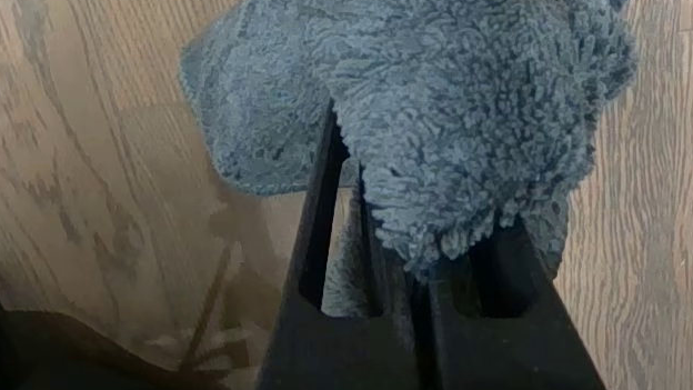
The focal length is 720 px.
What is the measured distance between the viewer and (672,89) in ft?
1.573

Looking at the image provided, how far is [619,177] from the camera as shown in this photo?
511 mm

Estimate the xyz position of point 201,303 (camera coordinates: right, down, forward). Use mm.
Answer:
(-113, 82, 558)

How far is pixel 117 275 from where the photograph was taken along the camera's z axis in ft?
1.788

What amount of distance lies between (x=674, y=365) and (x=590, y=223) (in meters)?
0.159

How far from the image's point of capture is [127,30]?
455mm

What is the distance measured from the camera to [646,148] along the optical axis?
50.0 centimetres

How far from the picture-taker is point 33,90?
18.69 inches

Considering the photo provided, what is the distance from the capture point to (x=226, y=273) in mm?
545

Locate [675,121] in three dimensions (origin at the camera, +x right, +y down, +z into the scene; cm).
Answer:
(22.8, -5.2, 49.1)

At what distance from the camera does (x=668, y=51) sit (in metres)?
0.466

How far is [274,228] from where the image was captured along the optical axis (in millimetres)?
528

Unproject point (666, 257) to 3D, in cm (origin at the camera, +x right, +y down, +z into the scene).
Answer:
(24.0, 4.5, 54.4)
